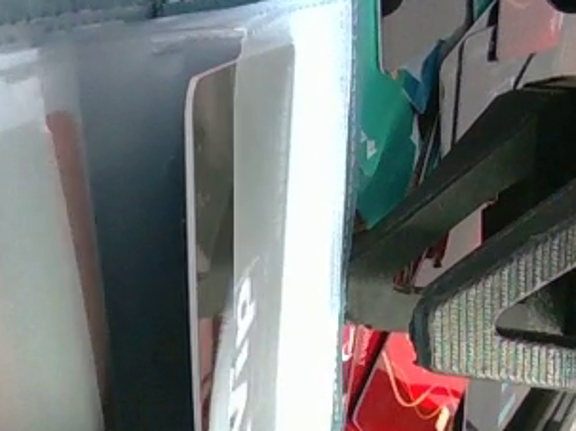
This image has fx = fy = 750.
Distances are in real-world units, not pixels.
Distance of the point at (388, 14) relative to the point at (52, 224)? Around 10.4 cm.
Give me the depth of the point at (122, 354). Around 10.4 cm.
Work out how far the point at (485, 95) is from the camera's viewpoint. Around 24.2 cm.
What's the as-the-crow-flies distance from the point at (415, 342) to the point at (485, 95)? Around 12.2 cm.
How much distance separates the camera from the point at (413, 247)? Around 17.8 cm.
Distance of the point at (388, 14) from the lens? Around 16.8 cm.
The point at (415, 342) or the point at (52, 224), farther from camera? The point at (415, 342).
Tell me how far into the scene the point at (468, 323) sits, measured from the camera. Around 14.2 cm.
